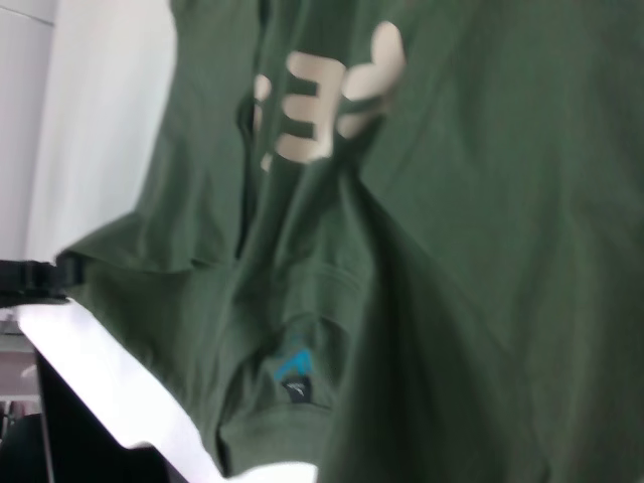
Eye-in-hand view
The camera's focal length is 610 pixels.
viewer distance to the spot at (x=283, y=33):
34 cm
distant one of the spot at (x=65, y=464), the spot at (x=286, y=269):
the spot at (x=65, y=464)
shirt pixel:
(x=484, y=200)
